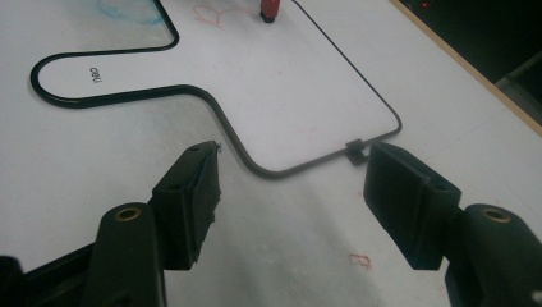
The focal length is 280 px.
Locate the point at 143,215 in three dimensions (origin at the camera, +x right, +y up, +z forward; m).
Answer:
(-0.030, -0.015, 0.067)

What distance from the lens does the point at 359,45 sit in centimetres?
31.7

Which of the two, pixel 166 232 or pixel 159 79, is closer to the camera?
pixel 166 232

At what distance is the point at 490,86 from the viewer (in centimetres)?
43.1

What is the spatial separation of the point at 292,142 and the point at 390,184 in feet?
0.339

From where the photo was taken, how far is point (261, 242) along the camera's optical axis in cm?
14.6

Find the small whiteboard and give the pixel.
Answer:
[288, 82]

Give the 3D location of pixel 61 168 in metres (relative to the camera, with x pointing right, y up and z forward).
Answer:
(-0.101, -0.007, 0.133)

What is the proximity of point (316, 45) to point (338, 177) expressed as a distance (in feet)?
0.492

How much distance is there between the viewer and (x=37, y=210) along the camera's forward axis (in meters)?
0.120

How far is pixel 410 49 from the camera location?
0.361 meters

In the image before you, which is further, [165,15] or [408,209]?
[165,15]

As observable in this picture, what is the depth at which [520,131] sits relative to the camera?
0.333m

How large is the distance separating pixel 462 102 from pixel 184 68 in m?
0.312

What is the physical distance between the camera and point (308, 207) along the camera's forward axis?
0.168 metres

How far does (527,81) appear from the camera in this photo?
126.6 centimetres

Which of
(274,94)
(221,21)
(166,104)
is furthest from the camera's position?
(221,21)

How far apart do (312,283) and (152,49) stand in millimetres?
182
